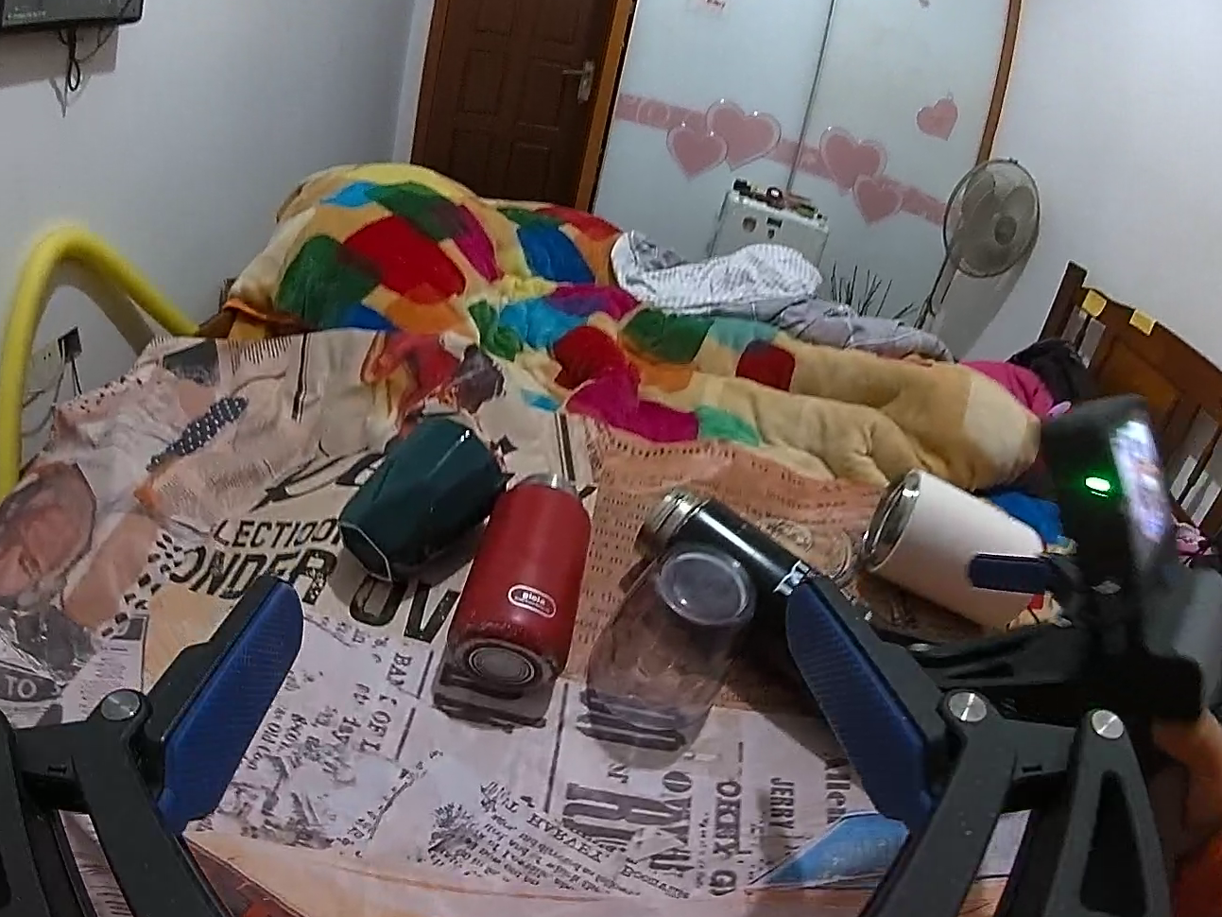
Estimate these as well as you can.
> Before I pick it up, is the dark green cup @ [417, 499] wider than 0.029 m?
yes
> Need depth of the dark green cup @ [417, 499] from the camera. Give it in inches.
12.1 in
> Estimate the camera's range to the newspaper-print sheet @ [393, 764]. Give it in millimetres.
231 mm
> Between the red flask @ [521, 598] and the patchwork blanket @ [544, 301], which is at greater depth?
the patchwork blanket
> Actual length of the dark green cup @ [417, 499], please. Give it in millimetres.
99 mm
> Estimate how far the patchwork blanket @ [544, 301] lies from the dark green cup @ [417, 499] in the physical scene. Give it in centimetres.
64.0 cm
